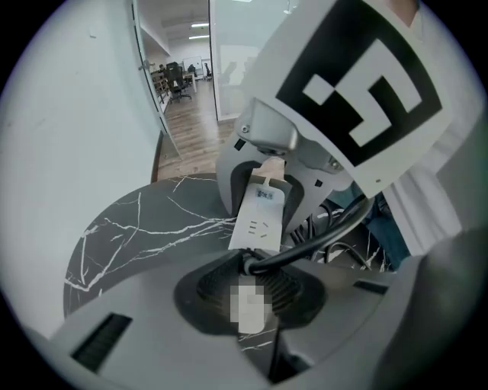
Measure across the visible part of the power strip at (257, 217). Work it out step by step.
Real span ≈ 5.5 cm
Edges: (238, 215), (281, 220)
Apparent span = √((281 - 238)² + (220 - 215)²) = 43 px
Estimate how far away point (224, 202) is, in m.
0.147
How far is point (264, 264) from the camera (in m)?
0.061
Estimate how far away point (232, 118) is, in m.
1.743
